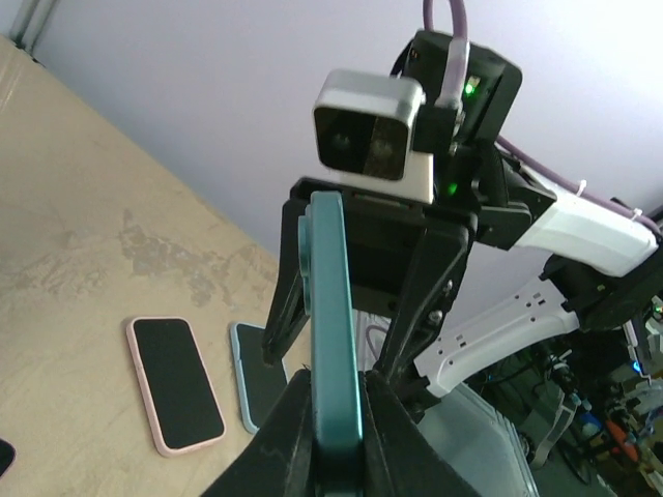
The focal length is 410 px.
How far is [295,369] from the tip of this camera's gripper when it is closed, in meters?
0.517

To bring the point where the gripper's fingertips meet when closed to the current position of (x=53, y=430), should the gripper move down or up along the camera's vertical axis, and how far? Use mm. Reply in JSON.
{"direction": "down", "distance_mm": 114}

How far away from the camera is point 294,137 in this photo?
2.373 feet

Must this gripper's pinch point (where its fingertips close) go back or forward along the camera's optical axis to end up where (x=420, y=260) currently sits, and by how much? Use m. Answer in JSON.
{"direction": "forward", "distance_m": 0.087}

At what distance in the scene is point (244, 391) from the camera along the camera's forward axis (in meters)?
0.482

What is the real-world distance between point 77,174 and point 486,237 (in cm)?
52.1

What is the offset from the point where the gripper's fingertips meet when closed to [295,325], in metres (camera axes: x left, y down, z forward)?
(0.019, 0.001, 0.093)

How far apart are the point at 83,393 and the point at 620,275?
1.764ft

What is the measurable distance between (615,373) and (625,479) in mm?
2023

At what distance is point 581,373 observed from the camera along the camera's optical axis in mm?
1822

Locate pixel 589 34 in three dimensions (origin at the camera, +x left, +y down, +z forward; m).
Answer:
(-0.384, -0.322, 0.598)

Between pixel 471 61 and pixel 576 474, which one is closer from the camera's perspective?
pixel 471 61

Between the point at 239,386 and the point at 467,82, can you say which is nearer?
the point at 467,82

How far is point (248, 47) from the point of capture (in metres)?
0.663

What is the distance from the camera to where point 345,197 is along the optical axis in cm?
20.9

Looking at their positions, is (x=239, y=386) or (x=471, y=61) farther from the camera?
(x=239, y=386)

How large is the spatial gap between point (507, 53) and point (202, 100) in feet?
1.661

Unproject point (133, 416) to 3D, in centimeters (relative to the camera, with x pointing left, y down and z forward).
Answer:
(19.0, 15.8, 38.1)

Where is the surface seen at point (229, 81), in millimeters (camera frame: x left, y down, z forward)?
(177, -288, 688)

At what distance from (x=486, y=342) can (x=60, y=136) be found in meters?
0.632

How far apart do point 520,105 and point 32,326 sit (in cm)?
71.3

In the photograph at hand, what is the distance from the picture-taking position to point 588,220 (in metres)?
0.357

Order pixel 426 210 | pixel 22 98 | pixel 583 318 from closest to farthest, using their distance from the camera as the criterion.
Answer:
pixel 426 210
pixel 583 318
pixel 22 98

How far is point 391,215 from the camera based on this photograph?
7.87 inches

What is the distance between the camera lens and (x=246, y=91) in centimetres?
69.4

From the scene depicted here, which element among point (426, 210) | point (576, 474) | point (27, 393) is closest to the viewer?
point (426, 210)

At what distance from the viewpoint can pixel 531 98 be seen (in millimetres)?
644
